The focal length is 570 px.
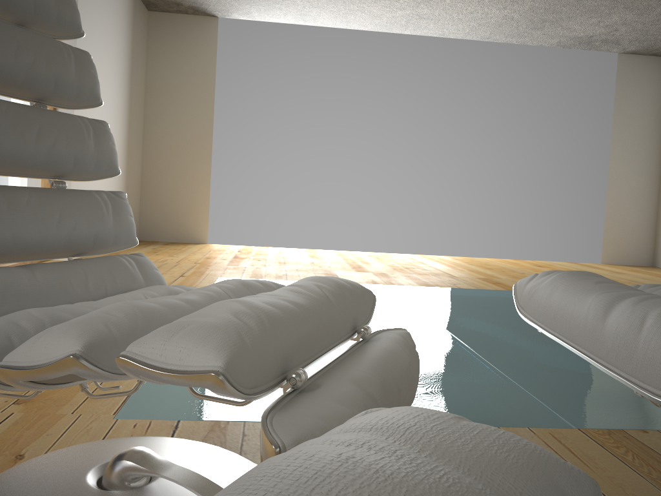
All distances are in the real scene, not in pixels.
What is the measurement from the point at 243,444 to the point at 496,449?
1087 millimetres

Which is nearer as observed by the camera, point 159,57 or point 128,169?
point 128,169

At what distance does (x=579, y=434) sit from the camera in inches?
54.3

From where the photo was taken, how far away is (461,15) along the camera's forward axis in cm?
566

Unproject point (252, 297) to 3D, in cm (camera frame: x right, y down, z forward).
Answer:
(-10, 9, 74)

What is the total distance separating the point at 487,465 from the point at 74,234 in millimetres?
987

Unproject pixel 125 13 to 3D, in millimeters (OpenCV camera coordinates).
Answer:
(-1873, -1987, 5228)

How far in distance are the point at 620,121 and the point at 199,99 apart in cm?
482

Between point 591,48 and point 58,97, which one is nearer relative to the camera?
point 58,97

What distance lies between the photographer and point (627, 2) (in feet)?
16.6

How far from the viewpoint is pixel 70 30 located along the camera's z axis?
1.23 metres

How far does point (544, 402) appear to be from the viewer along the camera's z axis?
5.24 feet

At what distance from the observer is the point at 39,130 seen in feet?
3.34

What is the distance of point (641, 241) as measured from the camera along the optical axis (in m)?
6.76

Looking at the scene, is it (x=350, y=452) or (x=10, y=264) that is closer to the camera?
(x=350, y=452)

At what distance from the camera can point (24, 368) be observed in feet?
2.02

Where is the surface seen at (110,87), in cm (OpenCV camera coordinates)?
(-188, -123, 490)

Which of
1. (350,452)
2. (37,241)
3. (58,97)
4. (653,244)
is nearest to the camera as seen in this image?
(350,452)

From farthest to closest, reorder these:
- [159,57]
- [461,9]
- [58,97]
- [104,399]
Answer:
[159,57] > [461,9] > [104,399] > [58,97]

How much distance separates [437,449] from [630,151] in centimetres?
741

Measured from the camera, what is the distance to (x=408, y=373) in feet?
2.87

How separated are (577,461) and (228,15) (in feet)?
19.1

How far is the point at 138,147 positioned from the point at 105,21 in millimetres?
1573
